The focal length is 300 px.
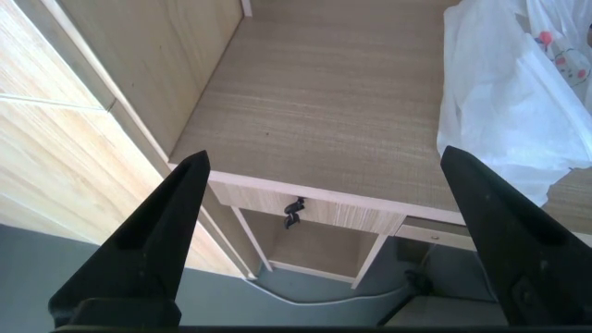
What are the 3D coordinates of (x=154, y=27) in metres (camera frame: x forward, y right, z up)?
(0.331, -0.155, 0.159)

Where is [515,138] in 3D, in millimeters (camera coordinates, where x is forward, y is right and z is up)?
(265, 196, 29)

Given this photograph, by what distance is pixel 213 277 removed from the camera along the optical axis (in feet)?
3.326

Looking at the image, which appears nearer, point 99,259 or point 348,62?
point 99,259

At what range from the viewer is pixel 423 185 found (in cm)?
36.4

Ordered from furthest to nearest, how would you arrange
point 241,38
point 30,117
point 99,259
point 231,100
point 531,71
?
point 241,38 > point 231,100 > point 30,117 > point 531,71 > point 99,259

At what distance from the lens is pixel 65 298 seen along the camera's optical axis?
6.7cm

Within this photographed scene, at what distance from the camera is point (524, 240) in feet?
0.269

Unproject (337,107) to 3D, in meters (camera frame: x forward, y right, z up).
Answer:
(0.431, 0.060, 0.090)

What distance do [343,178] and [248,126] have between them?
15.1 cm

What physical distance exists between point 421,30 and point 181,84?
1.324 ft

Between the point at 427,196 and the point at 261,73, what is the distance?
0.992 feet

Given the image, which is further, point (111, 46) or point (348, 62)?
point (348, 62)

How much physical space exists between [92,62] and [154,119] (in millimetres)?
99

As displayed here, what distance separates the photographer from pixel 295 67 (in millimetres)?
474

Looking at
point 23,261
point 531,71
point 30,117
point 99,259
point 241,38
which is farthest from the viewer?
point 23,261

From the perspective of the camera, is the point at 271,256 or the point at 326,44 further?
the point at 271,256

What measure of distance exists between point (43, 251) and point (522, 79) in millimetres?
1441

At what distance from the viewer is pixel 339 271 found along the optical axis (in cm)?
88.9

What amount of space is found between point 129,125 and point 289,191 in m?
0.198

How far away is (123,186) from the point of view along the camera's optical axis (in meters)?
0.456

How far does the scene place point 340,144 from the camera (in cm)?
39.8

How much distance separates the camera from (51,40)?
0.233 metres
